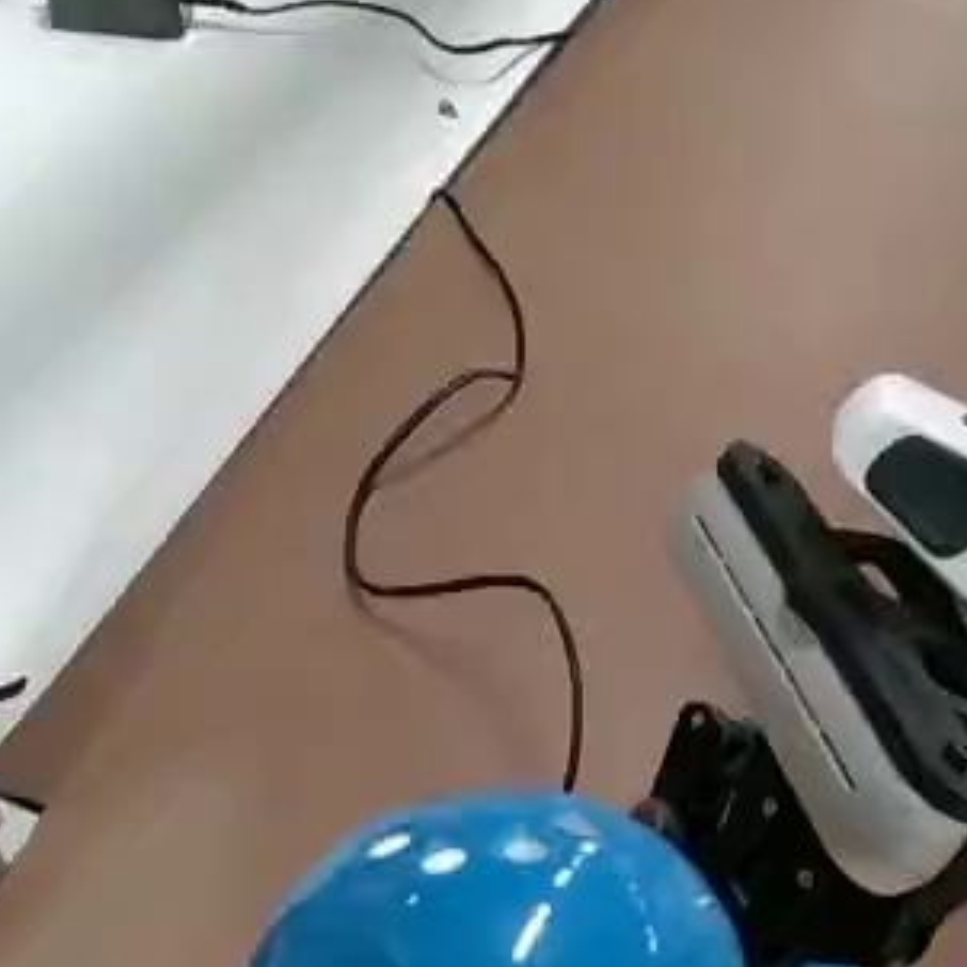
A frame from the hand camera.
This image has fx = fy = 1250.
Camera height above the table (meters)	0.439
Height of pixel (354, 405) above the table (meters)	0.000
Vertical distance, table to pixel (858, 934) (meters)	0.121
